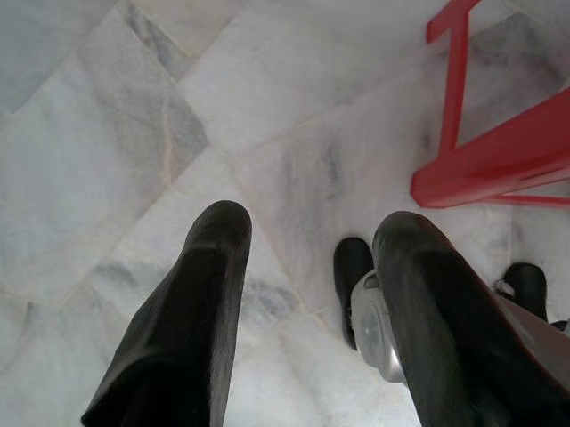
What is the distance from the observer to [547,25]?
0.630 metres

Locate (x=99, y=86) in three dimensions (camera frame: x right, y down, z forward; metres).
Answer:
(-0.364, -0.249, 0.696)

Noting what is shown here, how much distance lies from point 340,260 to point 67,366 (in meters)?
0.573

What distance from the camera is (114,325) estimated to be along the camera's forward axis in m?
0.701

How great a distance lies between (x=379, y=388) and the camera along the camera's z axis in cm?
65.6

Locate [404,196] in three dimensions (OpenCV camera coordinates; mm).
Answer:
(208, -35, 652)

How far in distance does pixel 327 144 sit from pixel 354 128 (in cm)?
5.6

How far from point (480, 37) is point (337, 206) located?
389mm

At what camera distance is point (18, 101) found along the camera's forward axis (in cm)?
71.3

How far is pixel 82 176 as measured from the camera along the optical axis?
0.700 m

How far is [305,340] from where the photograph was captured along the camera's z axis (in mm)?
666

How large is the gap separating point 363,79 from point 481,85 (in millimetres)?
205

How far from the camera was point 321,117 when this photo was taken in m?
0.663

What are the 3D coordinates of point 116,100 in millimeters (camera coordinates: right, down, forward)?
(-330, -220, 694)

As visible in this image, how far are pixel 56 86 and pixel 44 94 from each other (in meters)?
0.030

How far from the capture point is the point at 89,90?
698 millimetres

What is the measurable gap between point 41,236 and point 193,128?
1.209 ft

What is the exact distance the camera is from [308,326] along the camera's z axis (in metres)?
0.666
